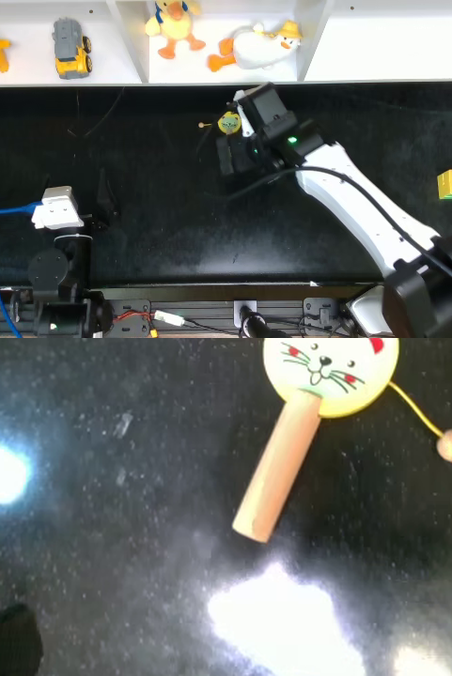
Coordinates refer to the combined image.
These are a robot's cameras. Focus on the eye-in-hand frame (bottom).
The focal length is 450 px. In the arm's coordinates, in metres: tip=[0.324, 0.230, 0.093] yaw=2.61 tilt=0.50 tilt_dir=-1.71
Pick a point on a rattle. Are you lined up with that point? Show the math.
Rattle: pixel (322, 383)
Going straight down, the gripper lands at: (297, 549)
Gap right in the image ≈ 0.009 m
Gap up in the image ≈ 0.064 m
Image right, in the arm's axes = (cos(yaw), sin(yaw)) = (cos(2.61), sin(2.61)) = (-0.862, 0.507)
Image up, in the arm's axes = (-sin(yaw), cos(yaw)) = (-0.507, -0.862)
Move = gap right * image right + gap up * image up = 0.009 * (-0.862, 0.507) + 0.064 * (-0.507, -0.862) = (-0.040, -0.051) m
Target = tip + move = (0.324, 0.230) + (-0.040, -0.051) = (0.284, 0.179) m
Distance to move = sqrt((-0.040)^2 + (-0.051)^2) = 0.065 m
Lined up (within 0.02 m)? 0.065 >= 0.02, so no
